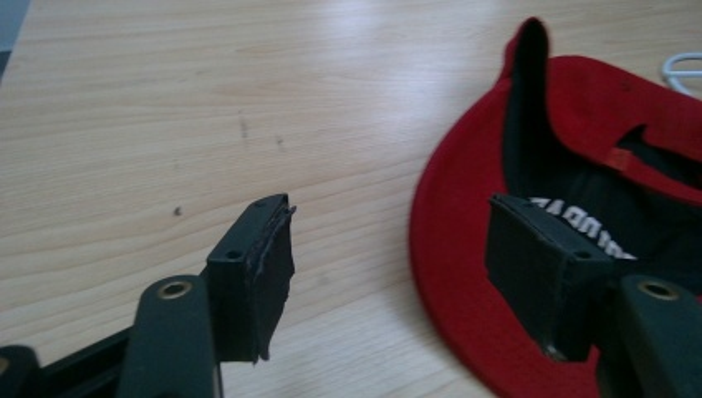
Distance between the point at (290, 33) and the point at (345, 53) please
Use cm. Answer in JSON. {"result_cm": 5.6}
distance the point at (562, 279) and the point at (386, 38)
Use cm. Answer in JSON. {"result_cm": 30.8}
Say how far the point at (244, 166) is from the point at (288, 98). Use cm. Answer in JSON. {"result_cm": 7.3}
Find the depth of the point at (562, 279). Use cm. Answer in JSON. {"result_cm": 7.0}
Does the point at (633, 78) or the point at (290, 33) sit farther from the camera? Answer in JSON. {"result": "point at (290, 33)"}
distance camera the point at (244, 166)
Use cm. Answer in JSON. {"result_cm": 21.6}
